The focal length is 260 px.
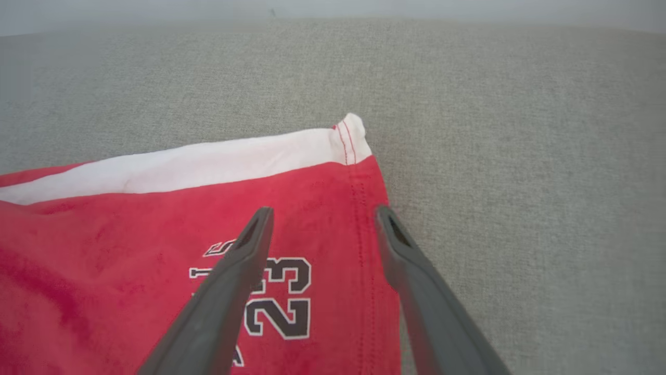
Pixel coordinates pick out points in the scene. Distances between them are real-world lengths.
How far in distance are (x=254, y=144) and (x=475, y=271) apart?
15.9 cm

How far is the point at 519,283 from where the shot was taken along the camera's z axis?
14.1 centimetres

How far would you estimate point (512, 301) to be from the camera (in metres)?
0.14

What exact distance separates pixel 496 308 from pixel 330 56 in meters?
0.22

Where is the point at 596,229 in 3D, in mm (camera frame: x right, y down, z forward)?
(157, 14, 145)

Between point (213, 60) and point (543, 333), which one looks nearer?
point (543, 333)

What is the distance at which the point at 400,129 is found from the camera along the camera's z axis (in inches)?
7.03

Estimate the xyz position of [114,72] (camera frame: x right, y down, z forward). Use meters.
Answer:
(-0.218, -0.133, 0.239)

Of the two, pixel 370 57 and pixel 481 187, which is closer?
pixel 481 187

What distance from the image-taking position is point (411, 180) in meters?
0.17

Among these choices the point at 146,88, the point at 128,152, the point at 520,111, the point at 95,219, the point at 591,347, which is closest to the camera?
the point at 591,347

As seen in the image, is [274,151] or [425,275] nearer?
[425,275]

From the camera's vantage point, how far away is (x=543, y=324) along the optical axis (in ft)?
0.44

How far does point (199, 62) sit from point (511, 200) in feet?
0.91

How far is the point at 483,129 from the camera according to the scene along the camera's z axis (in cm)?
17.3

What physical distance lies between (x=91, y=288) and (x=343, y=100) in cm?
20.2

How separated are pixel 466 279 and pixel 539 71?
0.567ft

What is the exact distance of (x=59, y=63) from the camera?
0.26 m

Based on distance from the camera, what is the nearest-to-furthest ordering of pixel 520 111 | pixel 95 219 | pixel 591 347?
pixel 591 347
pixel 95 219
pixel 520 111

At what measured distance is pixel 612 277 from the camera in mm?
137

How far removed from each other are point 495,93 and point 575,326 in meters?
0.16

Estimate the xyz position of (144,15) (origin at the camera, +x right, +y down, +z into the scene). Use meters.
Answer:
(-0.321, -0.323, 0.407)

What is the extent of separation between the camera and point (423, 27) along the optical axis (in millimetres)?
218
